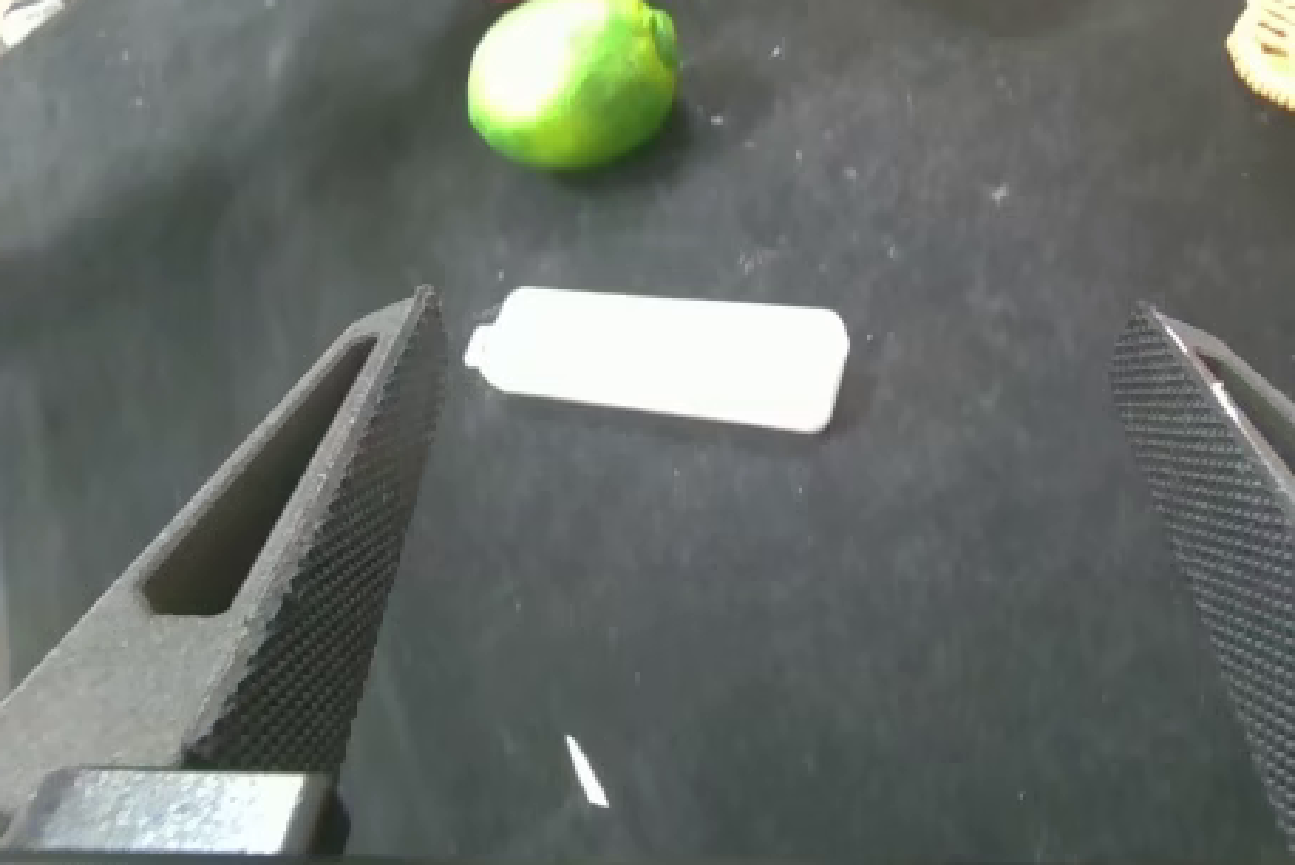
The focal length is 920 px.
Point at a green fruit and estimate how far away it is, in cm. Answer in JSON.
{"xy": [576, 63], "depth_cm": 32.0}
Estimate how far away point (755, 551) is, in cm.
26.5
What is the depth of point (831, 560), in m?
0.256
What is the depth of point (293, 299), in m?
0.398
